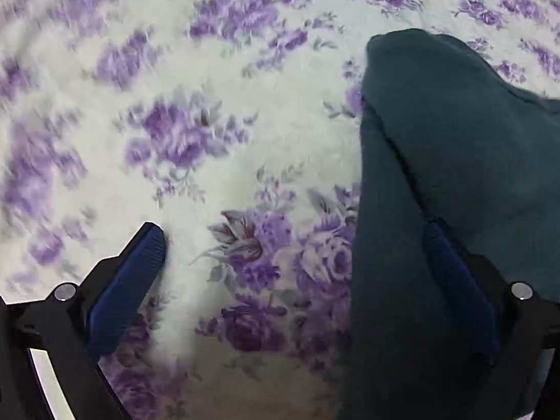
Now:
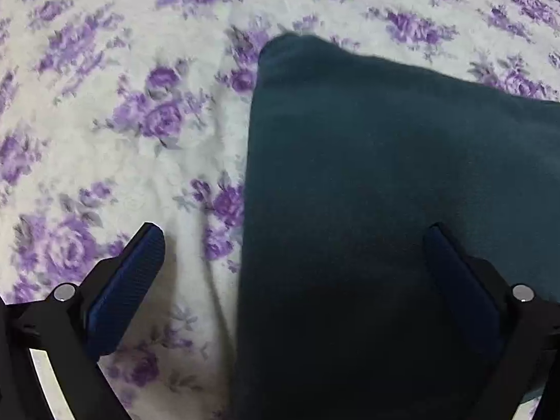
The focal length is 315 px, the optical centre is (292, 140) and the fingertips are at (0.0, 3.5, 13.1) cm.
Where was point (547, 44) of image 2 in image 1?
out of view
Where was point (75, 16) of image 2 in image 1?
out of view
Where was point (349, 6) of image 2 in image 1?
[507, 36]
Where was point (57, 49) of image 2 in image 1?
[215, 16]
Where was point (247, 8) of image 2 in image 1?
[428, 19]
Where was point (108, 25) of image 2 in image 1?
[290, 4]
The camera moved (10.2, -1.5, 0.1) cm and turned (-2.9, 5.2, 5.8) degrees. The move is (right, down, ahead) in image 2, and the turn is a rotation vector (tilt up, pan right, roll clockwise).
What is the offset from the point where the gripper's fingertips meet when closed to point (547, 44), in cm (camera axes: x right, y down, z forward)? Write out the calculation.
Match in image 1: out of view, so can't triangulate
Estimated depth ≈ 20.2 cm
Right of the camera ≈ 22.8 cm
Down from the camera ≈ -8.5 cm
Offset = (right, down, depth) − fingertips = (22.8, -8.5, 20.2) − (0.0, 3.5, 13.1) = (22.8, -12.0, 7.1) cm
Would the fingertips close on that exact spot? no
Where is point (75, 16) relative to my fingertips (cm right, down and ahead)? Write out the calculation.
Match in image 1: out of view, so can't triangulate
Estimated depth ≈ 20.0 cm
Right of the camera ≈ -17.9 cm
Down from the camera ≈ -10.2 cm
Offset = (right, down, depth) − fingertips = (-17.9, -10.2, 20.0) − (0.0, 3.5, 13.1) = (-17.9, -13.7, 6.9) cm
Would the fingertips close on that exact spot? no
